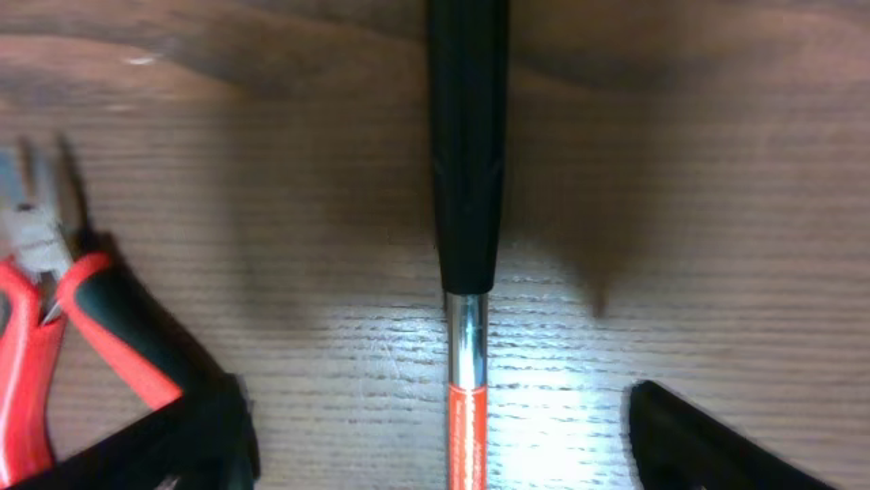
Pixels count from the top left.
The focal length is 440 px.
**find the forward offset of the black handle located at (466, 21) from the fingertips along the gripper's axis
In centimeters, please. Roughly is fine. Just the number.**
2

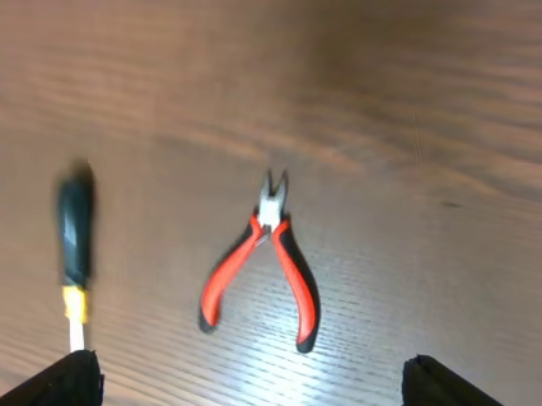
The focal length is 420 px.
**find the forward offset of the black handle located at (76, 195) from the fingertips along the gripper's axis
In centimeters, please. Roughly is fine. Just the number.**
18

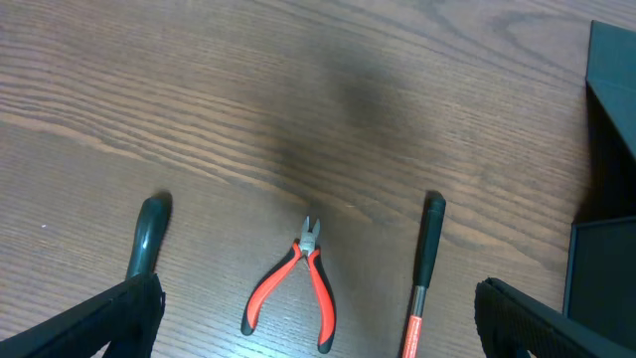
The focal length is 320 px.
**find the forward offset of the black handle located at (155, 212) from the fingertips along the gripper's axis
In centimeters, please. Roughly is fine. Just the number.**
16

